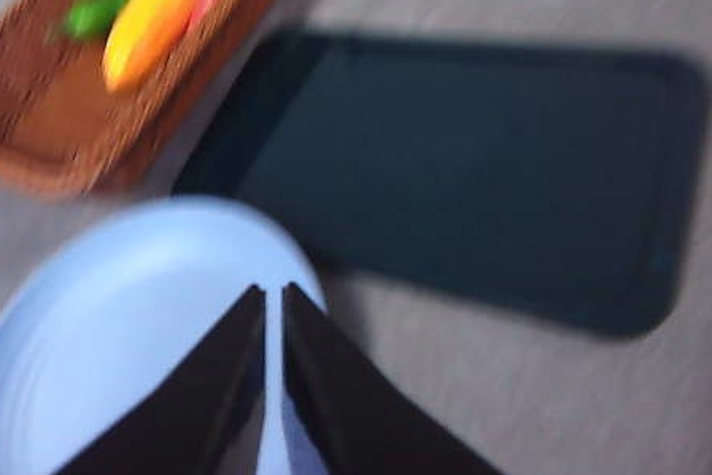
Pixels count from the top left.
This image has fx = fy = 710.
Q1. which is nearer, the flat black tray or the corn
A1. the flat black tray

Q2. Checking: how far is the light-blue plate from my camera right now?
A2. ~38.6 cm

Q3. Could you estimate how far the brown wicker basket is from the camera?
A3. ~53.1 cm

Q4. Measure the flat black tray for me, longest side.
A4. ~27.2 cm

